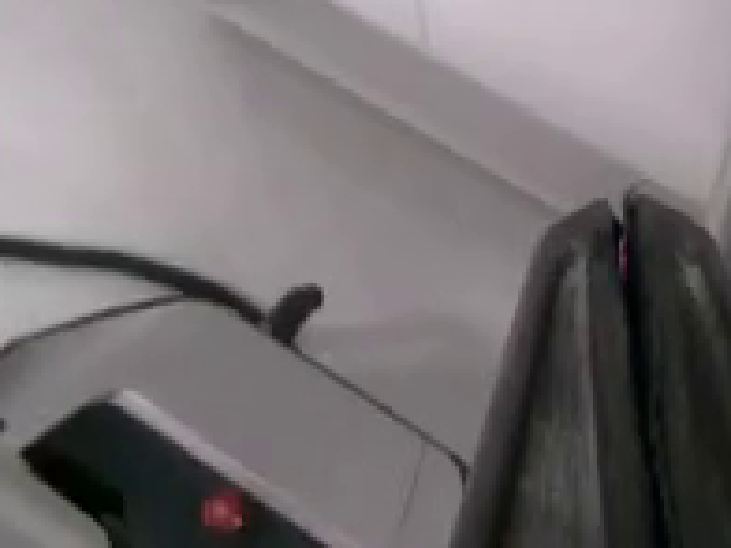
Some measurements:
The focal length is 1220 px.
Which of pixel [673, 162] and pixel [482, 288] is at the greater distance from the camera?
Pixel [482, 288].
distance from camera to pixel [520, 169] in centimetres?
91.9 centimetres.
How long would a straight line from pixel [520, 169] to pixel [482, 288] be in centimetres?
9.6 centimetres.
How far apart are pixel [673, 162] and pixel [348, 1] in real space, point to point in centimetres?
24.8 centimetres.
